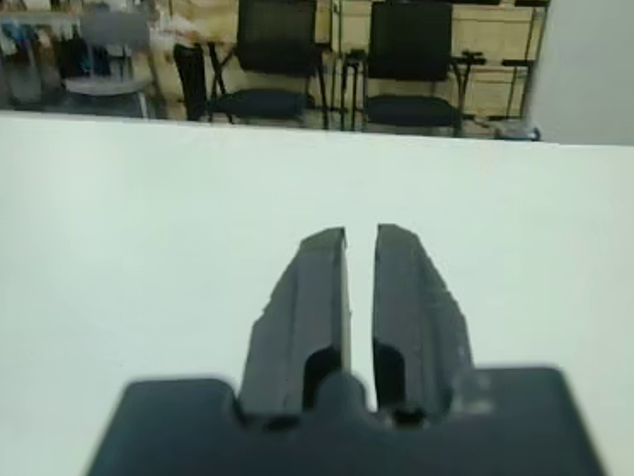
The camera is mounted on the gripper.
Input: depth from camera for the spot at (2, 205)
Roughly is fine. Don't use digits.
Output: forty-seven centimetres
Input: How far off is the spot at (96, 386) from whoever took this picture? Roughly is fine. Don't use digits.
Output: twenty-six centimetres
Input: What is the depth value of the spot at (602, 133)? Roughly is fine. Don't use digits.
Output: two hundred sixty centimetres
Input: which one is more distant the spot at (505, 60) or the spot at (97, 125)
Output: the spot at (505, 60)
